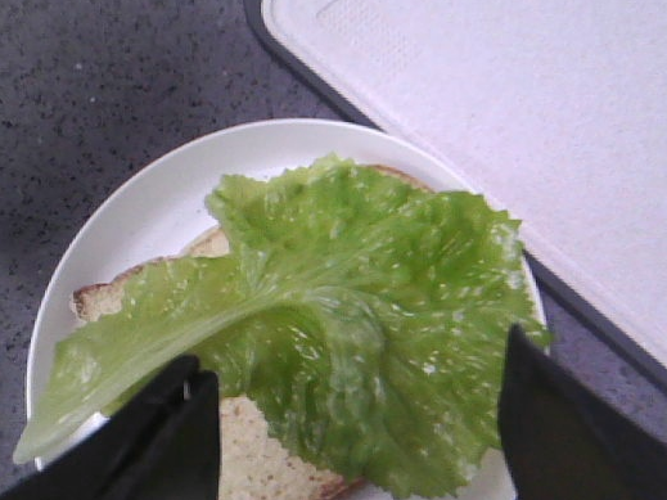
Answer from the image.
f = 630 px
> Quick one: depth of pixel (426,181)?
25.4 cm
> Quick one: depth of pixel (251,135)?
26.3 cm
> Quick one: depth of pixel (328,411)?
19.6 cm
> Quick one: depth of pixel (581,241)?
25.7 cm
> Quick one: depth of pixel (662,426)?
23.6 cm
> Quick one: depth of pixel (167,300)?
21.4 cm
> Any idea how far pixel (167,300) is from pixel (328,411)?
6.6 cm
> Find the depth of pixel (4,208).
27.4 cm
